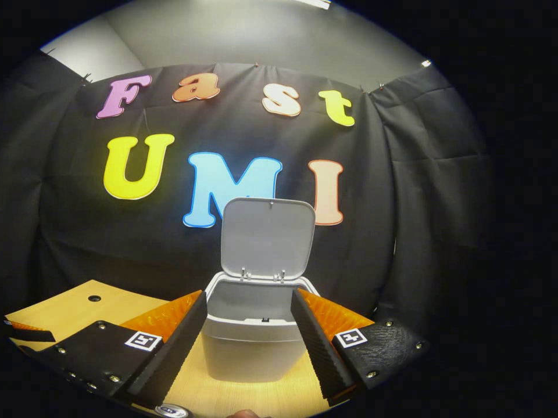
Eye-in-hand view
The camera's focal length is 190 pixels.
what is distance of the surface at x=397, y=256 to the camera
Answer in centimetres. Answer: About 71.5 centimetres.
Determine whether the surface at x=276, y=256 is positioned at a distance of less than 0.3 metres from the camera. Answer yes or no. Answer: No.
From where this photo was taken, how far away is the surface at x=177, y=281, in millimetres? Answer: About 555 millimetres.
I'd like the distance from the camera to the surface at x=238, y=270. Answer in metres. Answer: About 0.363 metres.
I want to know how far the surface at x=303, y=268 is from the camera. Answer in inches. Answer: About 15.3 inches.
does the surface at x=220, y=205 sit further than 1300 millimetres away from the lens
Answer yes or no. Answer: No.
